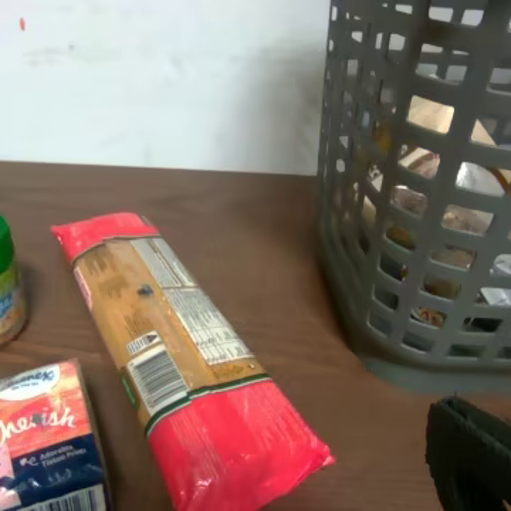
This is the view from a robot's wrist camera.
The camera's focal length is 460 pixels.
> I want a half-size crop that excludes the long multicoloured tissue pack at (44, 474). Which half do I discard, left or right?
left
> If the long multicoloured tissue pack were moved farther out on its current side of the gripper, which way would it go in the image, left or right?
left
